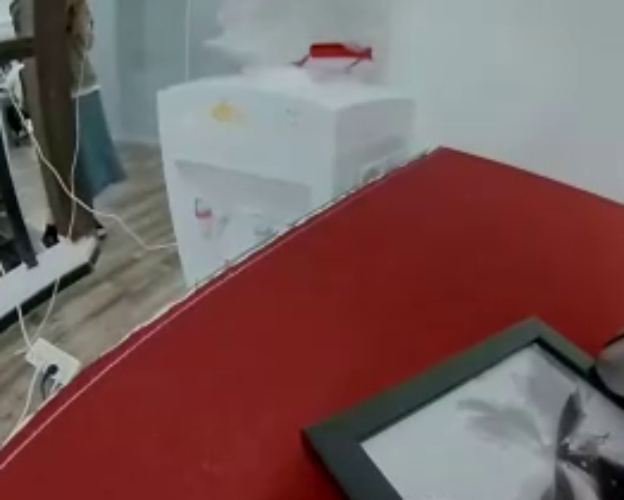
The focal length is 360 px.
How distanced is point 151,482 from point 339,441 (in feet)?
0.246

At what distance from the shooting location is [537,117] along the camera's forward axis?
0.540m

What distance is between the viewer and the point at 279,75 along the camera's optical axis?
492 mm

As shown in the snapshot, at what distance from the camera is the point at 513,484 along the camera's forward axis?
9.9 cm

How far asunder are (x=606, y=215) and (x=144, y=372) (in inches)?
22.74

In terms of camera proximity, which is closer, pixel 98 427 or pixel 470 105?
pixel 98 427

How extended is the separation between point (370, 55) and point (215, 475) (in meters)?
0.545

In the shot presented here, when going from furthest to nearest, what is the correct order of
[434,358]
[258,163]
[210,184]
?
[210,184] → [258,163] → [434,358]

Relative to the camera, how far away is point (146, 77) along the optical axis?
3862 mm

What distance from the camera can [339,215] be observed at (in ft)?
1.105

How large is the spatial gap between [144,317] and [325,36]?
1.315 metres

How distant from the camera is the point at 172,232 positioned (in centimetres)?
213.0

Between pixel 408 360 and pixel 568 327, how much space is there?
12.4 cm

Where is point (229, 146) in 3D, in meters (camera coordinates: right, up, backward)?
(-0.108, 0.135, -0.490)

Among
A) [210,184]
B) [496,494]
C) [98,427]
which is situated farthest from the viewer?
[210,184]

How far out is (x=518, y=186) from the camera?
1.578 ft

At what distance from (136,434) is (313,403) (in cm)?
7.7

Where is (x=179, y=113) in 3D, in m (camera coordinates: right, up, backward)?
(-0.187, 0.190, -0.516)

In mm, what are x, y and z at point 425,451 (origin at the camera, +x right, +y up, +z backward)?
(39, -76, -116)

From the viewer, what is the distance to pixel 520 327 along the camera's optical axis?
0.580 feet

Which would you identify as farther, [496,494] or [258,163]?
[258,163]

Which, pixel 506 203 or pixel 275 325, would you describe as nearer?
pixel 275 325

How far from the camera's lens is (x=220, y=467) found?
12.7 centimetres
